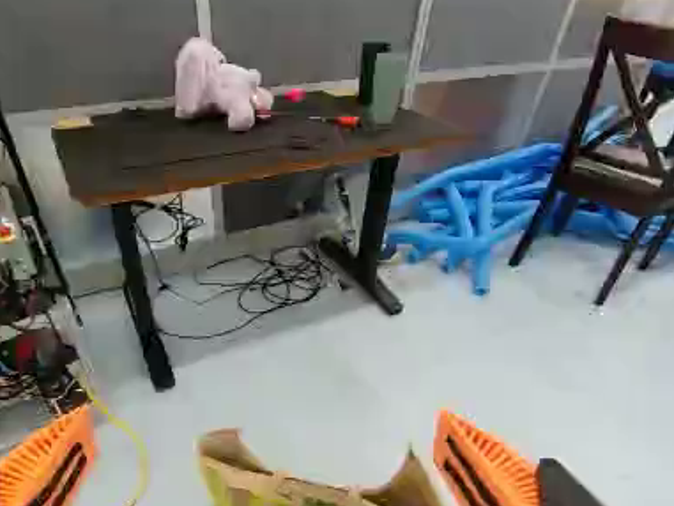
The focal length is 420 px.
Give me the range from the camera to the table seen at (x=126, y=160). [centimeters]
Measured from the camera, the table seen at (x=126, y=160) is 92.6 cm away.

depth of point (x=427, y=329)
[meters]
From the lens, point (x=427, y=329) is about 1.584 m away.

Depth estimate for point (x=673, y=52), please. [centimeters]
The distance from the camera to point (x=673, y=52) is 131.8 cm.

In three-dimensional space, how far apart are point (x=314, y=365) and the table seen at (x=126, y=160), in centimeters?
The distance separating point (x=314, y=365) and the table seen at (x=126, y=160) is roughly 82.0 cm.

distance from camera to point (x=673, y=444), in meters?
In camera coordinates, point (x=673, y=444) has a depth of 1.251 m.

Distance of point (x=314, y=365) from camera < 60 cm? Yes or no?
no

